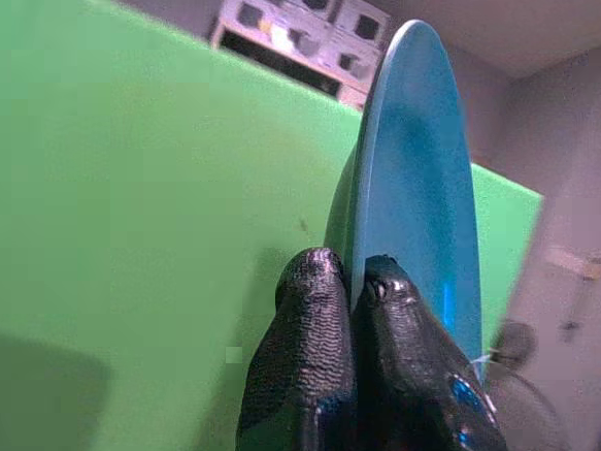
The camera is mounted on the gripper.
- what's the gap in depth from the point at [427, 316] to the point at [245, 90]
Tell me briefly.
- About 30.8 cm further away.
- Could you check if the point at [401, 300] is closer to the camera than 10 cm?
- yes
- what is distance between the point at [255, 384] and the point at [304, 134]
Tell me briefly.
- 35.0 cm or so.
- Please report the distance between the lens and the point at [427, 280]. Tell me briefly.
- 22.2 cm from the camera.
